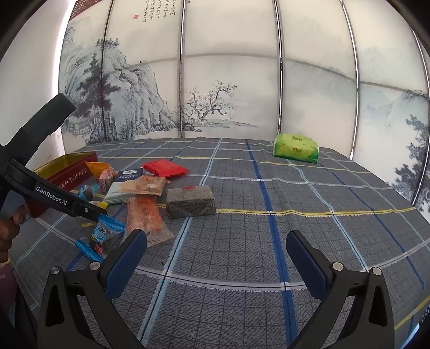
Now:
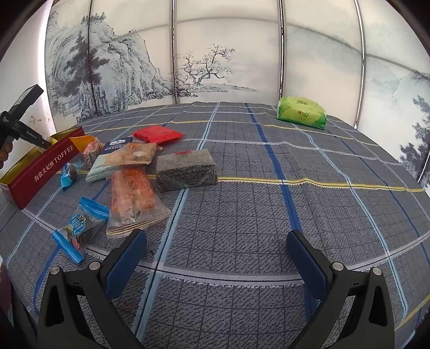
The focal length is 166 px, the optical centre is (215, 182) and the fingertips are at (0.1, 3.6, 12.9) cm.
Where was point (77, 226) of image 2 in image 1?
[100, 235]
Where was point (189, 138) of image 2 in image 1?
[193, 174]
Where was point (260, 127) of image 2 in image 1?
[256, 164]
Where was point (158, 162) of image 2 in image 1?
[168, 194]
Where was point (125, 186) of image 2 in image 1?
[139, 211]
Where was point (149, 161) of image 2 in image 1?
[160, 192]
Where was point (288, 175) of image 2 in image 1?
[275, 208]
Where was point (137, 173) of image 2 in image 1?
[149, 202]
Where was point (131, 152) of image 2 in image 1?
[145, 183]
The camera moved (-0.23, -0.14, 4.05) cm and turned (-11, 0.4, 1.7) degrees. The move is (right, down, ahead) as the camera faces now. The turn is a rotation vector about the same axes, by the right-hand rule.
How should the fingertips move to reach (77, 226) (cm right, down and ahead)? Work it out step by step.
Match in image 1: (100, 235)
Lens distortion: too large to triangulate
Estimated depth ≈ 9.6 cm
Right of the camera ≈ -11.3 cm
Down from the camera ≈ 3.6 cm
Offset = (right, down, depth) - fingertips = (-11.3, 3.6, 9.6) - (0.1, 3.6, 12.9) = (-11.4, 0.0, -3.3) cm
Between the fingers? no
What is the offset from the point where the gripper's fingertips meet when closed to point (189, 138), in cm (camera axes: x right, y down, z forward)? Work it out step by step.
Match in image 1: (193, 174)
Lens distortion: small
Without the rotation = (193, 174) rotated by (11, -0.4, -1.7) degrees = (190, 142)
Disparity in y = 142 - 138 = 4 px, too small to triangulate
Estimated depth ≈ 27.8 cm
Right of the camera ≈ -4.6 cm
Down from the camera ≈ -7.5 cm
Offset = (right, down, depth) - fingertips = (-4.6, -7.5, 27.8) - (0.1, 3.6, 12.9) = (-4.7, -11.1, 14.9) cm
Between the fingers? no
